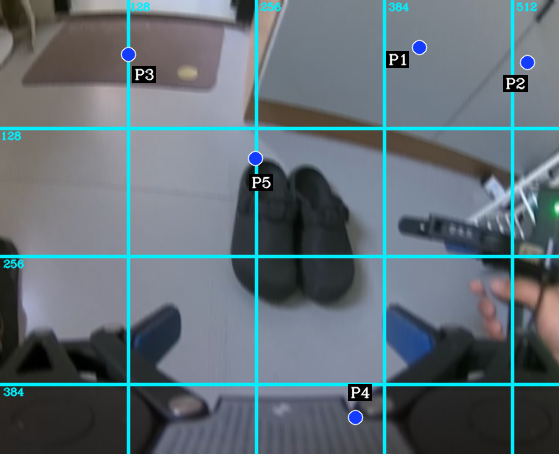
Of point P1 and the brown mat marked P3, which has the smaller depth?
point P1
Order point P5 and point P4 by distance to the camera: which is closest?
point P4
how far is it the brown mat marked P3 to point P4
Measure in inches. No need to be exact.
approximately 41 in
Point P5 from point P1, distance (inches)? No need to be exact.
approximately 18 in
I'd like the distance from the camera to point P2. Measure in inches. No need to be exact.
approximately 21 in
